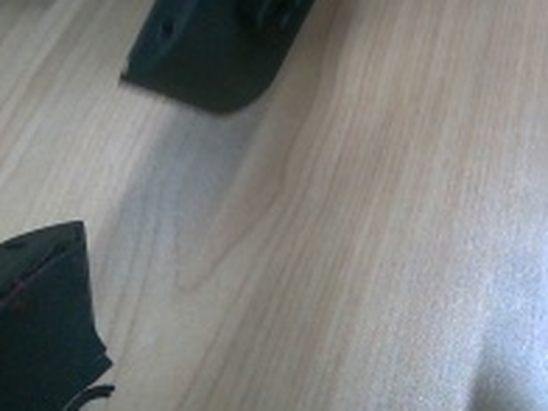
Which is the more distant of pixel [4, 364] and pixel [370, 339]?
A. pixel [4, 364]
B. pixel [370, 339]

B

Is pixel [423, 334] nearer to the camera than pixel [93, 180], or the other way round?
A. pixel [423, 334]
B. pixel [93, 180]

A

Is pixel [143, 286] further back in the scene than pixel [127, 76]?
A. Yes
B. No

A

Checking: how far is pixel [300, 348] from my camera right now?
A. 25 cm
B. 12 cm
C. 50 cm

B

